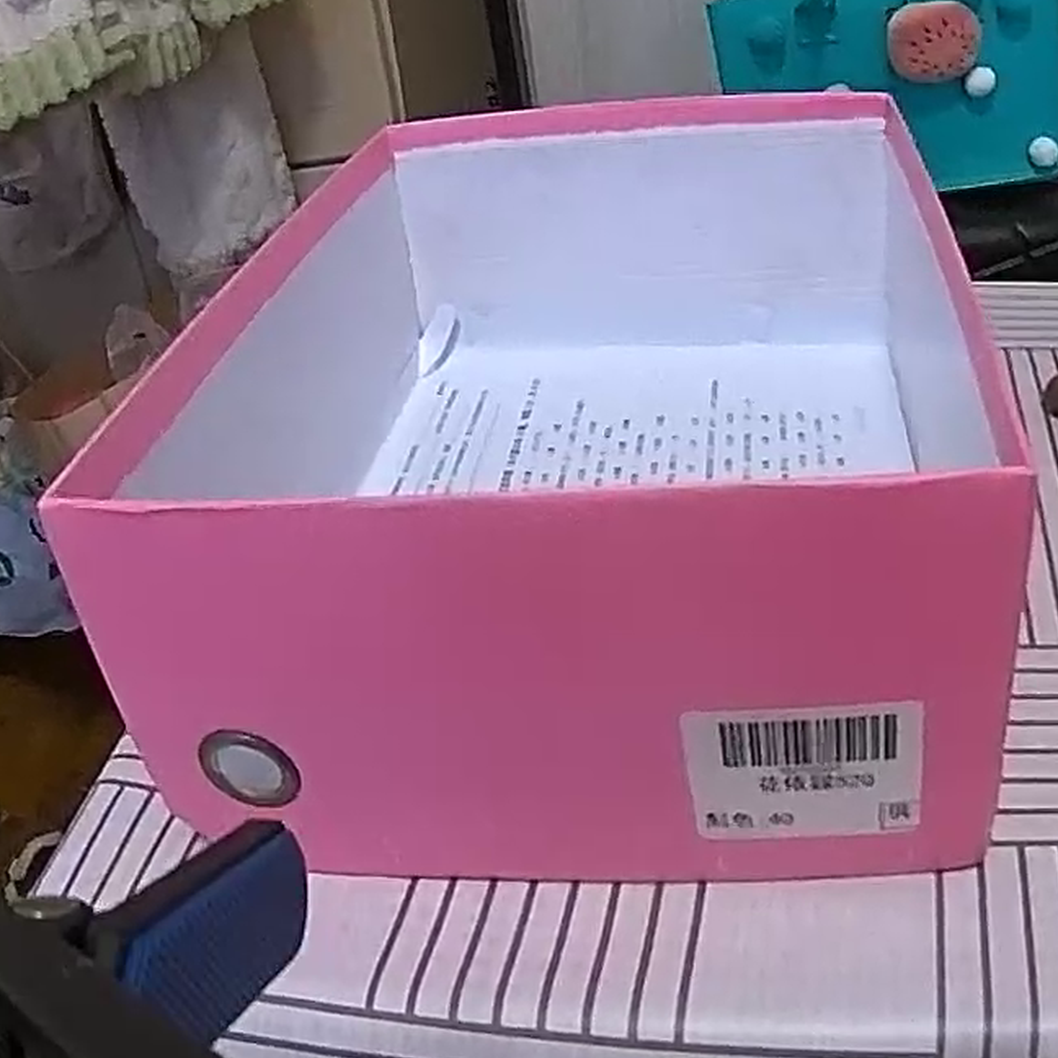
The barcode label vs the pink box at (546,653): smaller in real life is the barcode label.
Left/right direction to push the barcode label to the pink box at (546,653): left.
